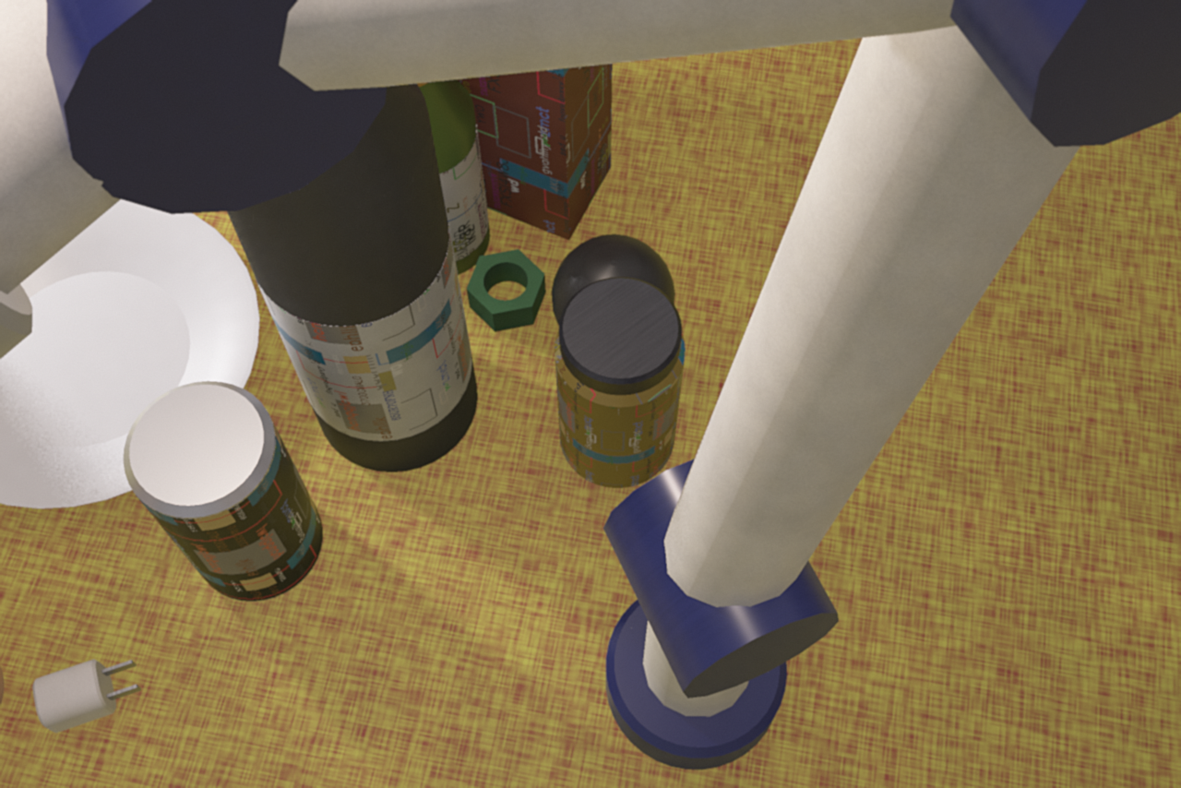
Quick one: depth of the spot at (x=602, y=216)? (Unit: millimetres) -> 771 mm
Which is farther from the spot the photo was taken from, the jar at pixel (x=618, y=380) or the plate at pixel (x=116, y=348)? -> The plate
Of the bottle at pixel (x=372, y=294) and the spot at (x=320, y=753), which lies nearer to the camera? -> The bottle at pixel (x=372, y=294)
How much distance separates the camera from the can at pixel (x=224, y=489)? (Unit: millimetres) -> 561 mm
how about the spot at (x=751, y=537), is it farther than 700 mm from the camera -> No
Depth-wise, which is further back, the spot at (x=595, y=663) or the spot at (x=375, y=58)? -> The spot at (x=595, y=663)
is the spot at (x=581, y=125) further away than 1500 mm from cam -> No
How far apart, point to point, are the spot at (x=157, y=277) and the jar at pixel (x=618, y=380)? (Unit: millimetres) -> 311 mm
